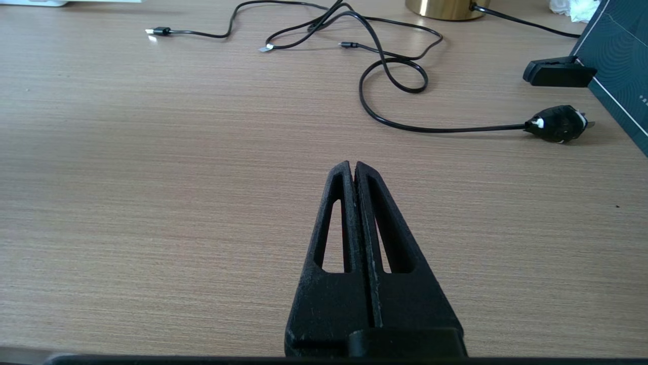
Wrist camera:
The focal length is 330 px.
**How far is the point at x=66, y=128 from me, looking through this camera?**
12.3 inches from the camera.

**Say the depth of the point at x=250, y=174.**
The point at x=250, y=174 sits about 10.6 inches away.

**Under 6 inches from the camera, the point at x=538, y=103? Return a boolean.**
false

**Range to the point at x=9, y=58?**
Depth: 15.8 inches.

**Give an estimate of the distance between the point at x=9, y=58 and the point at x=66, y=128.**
Close to 7.7 inches.

